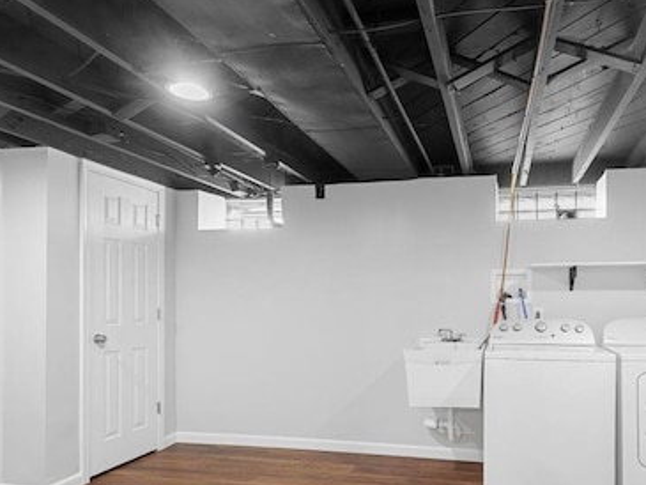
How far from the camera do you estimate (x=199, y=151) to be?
337cm

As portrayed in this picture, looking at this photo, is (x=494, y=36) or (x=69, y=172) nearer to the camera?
(x=494, y=36)

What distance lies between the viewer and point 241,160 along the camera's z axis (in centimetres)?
350

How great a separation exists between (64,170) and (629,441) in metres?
3.62

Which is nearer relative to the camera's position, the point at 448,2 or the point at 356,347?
the point at 448,2

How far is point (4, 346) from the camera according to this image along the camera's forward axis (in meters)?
3.20

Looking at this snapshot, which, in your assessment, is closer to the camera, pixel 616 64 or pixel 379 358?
pixel 616 64

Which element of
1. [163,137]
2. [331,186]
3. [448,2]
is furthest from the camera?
[331,186]

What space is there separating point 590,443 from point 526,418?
35 cm

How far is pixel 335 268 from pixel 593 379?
203 centimetres

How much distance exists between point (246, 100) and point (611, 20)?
180 centimetres

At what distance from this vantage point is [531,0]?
1696 mm

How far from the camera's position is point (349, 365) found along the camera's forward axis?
11.6ft

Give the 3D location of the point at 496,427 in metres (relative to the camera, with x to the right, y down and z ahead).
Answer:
(0.95, 1.02, 2.36)

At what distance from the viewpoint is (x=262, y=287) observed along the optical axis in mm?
3870

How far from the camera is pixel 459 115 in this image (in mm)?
2352

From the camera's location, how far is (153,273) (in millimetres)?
3953

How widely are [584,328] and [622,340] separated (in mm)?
252

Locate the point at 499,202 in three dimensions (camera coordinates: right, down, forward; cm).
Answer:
(132, -29, 336)

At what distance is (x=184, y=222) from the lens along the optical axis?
4.16m

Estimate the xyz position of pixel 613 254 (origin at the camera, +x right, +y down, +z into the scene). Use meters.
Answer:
(2.02, 0.07, 2.96)

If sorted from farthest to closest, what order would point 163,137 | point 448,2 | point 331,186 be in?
1. point 331,186
2. point 163,137
3. point 448,2

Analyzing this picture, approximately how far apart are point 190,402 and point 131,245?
132cm
